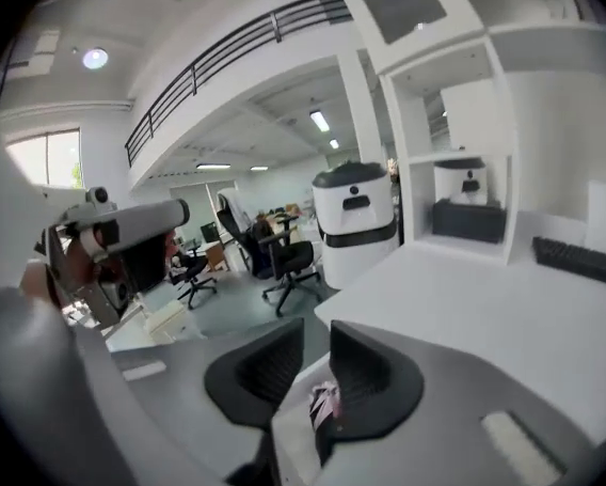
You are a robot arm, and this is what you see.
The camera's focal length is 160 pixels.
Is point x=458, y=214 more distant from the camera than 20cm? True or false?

True

